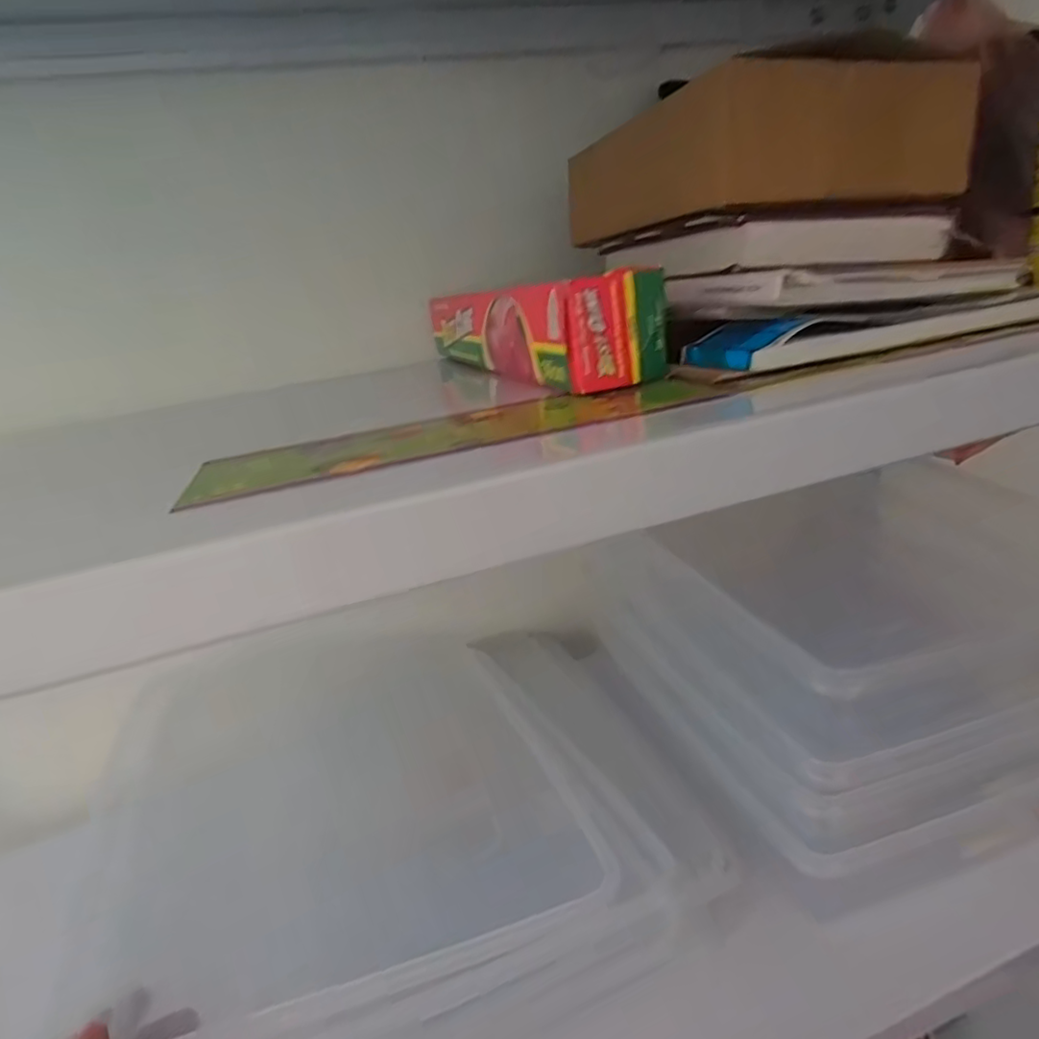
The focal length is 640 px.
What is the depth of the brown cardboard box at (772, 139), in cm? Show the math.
Opposite edges: (568, 164), (974, 111)
Real size ≈ 25.9 cm
Size in pixels = √((974 − 568)² + (164 − 111)²) = 409 px
Depth = focal length × real size ÷ size in pixels = 640 × 25.9 ÷ 409 = 40.5 cm
